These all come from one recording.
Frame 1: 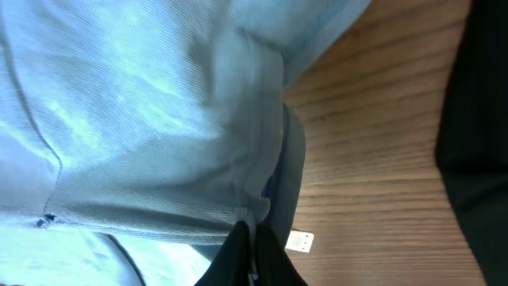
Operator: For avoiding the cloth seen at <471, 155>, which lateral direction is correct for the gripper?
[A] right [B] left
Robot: B
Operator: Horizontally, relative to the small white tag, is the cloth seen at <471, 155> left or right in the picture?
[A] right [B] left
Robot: A
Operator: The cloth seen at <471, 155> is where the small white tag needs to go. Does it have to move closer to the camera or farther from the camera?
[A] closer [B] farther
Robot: A
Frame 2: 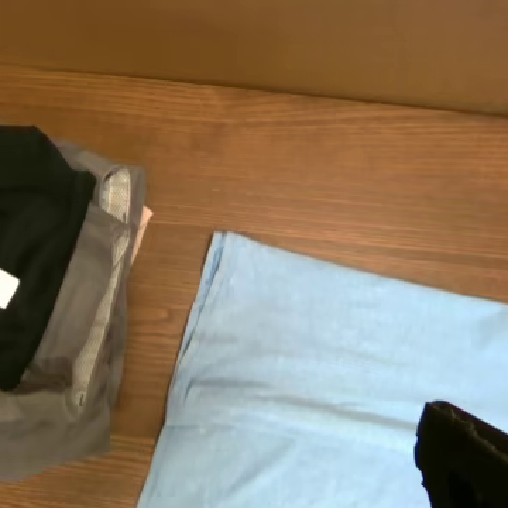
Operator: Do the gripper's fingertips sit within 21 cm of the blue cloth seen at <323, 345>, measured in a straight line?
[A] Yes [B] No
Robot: B
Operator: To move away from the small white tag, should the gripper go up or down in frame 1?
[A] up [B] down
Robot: A
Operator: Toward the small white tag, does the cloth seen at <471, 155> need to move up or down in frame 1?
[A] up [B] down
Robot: B
